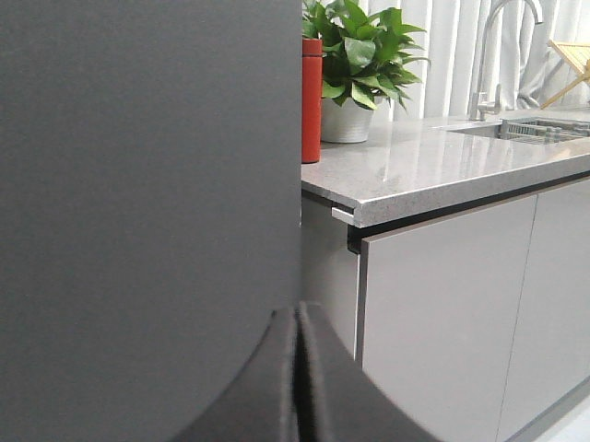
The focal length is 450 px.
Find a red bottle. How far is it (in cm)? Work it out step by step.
Location: (312, 45)
Edge pixels: (311, 162), (312, 39)
Size in the image = sqrt((312 - 311)^2 + (162 - 39)^2) = 123 px
Real size: about 23.1 cm
Distance = focal length * real size / size in the image = 450 * 23.1 / 123 = 84.5 cm
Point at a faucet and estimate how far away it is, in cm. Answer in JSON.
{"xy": [480, 106], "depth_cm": 162.9}
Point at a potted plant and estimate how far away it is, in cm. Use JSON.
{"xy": [365, 48], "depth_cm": 99.0}
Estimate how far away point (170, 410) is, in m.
0.466
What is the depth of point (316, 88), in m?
0.860
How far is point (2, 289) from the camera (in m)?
0.341
